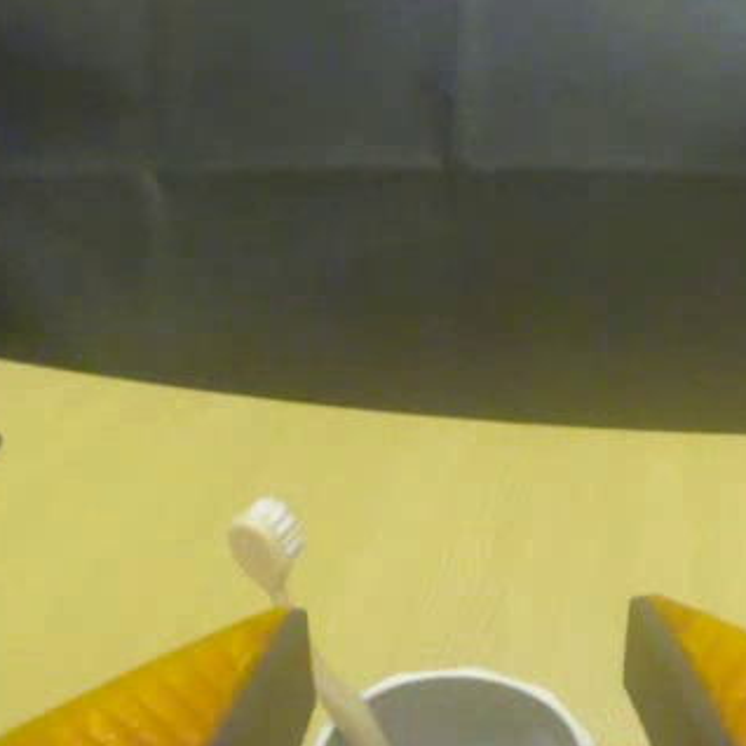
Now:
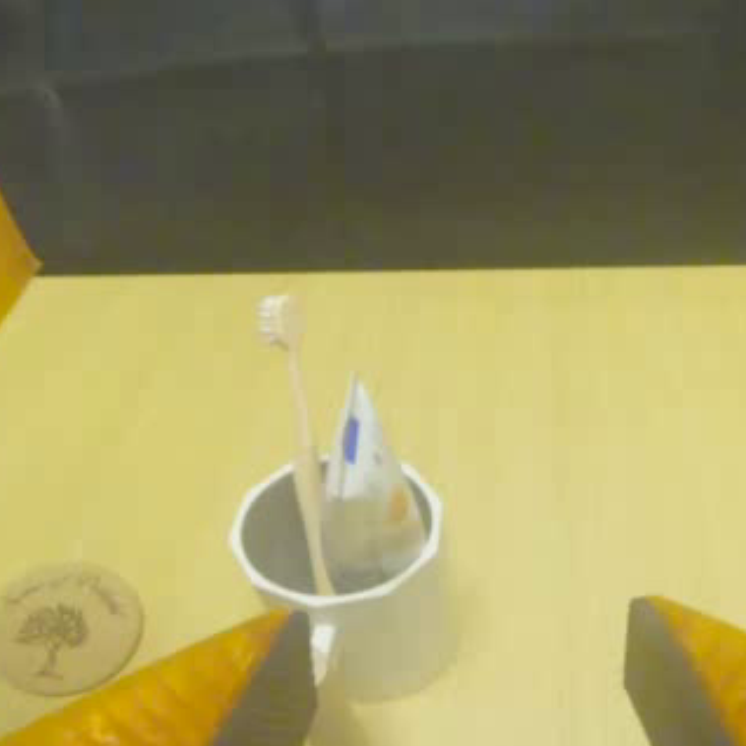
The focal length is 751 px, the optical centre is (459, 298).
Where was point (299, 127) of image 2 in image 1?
[425, 246]
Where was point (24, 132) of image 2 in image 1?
[122, 217]
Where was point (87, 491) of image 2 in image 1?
[137, 641]
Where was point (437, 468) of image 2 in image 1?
[560, 664]
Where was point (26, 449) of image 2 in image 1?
[73, 576]
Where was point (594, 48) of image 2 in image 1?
out of view
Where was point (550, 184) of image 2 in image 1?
[697, 330]
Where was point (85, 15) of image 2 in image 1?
[202, 97]
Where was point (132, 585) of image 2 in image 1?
out of view
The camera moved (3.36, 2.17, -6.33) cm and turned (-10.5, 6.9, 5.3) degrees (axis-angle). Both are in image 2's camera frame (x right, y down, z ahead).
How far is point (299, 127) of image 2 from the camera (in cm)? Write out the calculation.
Same point in image 1: (425, 246)
Lens distortion: too large to triangulate
Depth by eye ≈ 63.9 cm
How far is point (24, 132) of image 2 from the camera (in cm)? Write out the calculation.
Same point in image 1: (122, 217)
Lens distortion: too large to triangulate
Depth by eye ≈ 69.2 cm
